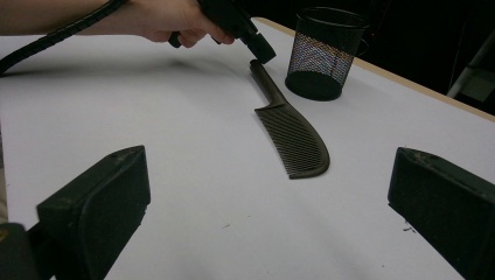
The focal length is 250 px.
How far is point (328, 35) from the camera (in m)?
0.290
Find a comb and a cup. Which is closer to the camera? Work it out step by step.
Comb: pixel (299, 145), depth ≈ 25.4 cm
Cup: pixel (330, 27), depth ≈ 28.2 cm
Depths: 25.4 < 28.2
Closer: comb
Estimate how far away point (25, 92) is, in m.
0.292
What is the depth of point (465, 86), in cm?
135.7
